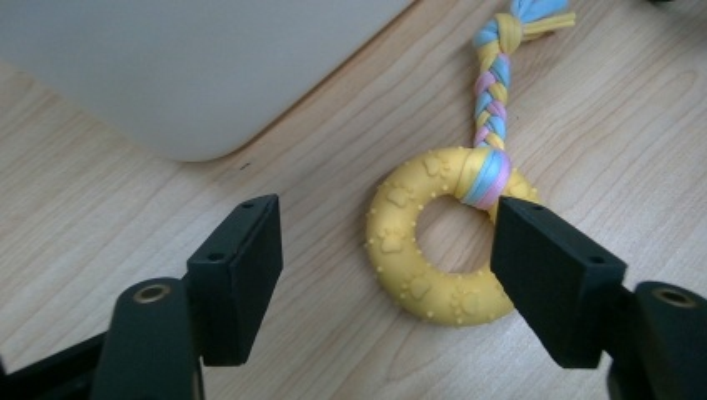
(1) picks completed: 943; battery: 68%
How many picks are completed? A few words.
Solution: 943 picks
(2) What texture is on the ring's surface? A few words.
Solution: Small raised bumps
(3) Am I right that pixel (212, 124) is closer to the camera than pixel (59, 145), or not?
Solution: yes
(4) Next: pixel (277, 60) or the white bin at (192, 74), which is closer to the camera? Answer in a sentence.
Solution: Looking at pixel (277, 60) and the white bin at (192, 74), what sits nearer the lens is the white bin at (192, 74).
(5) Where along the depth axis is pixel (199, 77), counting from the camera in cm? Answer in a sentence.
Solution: Pixel (199, 77) lies at roughly 10.8 cm from the camera.
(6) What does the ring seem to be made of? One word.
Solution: Rubber
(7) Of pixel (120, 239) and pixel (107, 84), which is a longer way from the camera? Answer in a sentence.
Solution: Of pixel (120, 239) and pixel (107, 84), the one with the larger depth is pixel (120, 239).
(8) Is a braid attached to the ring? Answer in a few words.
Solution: Yes, a braid is attached.
